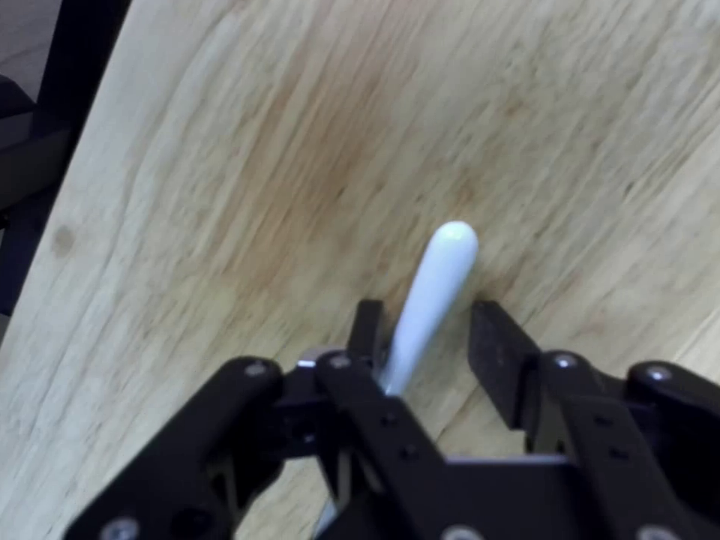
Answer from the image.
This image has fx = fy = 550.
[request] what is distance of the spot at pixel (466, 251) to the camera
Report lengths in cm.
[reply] 15.7
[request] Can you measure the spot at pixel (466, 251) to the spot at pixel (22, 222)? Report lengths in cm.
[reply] 85.2
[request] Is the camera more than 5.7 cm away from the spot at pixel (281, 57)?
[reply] Yep
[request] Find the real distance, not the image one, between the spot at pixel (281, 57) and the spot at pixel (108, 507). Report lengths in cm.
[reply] 10.9
